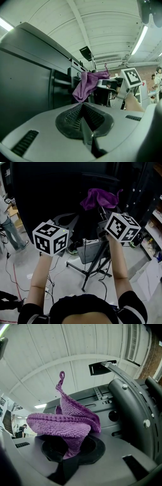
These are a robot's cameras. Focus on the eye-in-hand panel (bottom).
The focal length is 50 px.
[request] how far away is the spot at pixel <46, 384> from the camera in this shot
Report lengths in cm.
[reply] Approximately 138.7 centimetres.
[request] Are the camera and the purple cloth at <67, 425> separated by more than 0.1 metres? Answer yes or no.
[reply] No.
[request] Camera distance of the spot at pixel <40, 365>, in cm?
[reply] Approximately 82.7 centimetres.
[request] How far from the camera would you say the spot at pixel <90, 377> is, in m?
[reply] Approximately 1.516 metres.
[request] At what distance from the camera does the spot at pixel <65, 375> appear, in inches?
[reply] Approximately 52.2 inches.
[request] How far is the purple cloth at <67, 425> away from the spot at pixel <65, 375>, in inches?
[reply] Approximately 65.0 inches.
